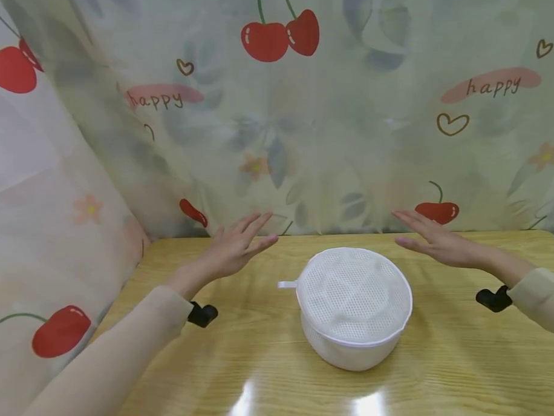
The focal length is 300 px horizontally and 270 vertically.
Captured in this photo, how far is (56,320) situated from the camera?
557mm

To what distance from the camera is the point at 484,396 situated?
42.3 centimetres

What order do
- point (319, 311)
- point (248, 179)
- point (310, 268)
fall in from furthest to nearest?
point (248, 179), point (310, 268), point (319, 311)

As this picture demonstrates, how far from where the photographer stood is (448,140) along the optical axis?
0.56 metres

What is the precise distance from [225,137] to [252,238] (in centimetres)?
24.5

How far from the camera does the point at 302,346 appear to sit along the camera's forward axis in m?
0.54

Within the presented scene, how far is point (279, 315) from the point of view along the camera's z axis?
1.944 ft

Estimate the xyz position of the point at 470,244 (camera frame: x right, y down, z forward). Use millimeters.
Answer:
(280, 58, 411)

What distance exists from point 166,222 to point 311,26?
60.2 centimetres

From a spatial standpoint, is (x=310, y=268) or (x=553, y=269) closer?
(x=310, y=268)

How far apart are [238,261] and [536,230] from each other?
0.72 m

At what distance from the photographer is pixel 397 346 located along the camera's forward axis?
511 mm

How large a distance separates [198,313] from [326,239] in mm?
394

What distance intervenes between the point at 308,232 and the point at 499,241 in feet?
1.54

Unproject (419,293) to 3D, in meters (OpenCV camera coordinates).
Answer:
(0.289, 0.192, 0.583)

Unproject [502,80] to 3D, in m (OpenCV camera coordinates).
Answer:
(0.381, -0.239, 0.475)

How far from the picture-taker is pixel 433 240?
456 millimetres

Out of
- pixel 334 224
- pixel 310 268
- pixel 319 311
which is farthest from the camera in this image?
pixel 334 224

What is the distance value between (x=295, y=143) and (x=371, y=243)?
0.32m

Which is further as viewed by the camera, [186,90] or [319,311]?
[186,90]

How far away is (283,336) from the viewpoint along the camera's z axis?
558mm

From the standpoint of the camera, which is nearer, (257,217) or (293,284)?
(293,284)

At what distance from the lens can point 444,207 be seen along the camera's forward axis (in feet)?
2.21
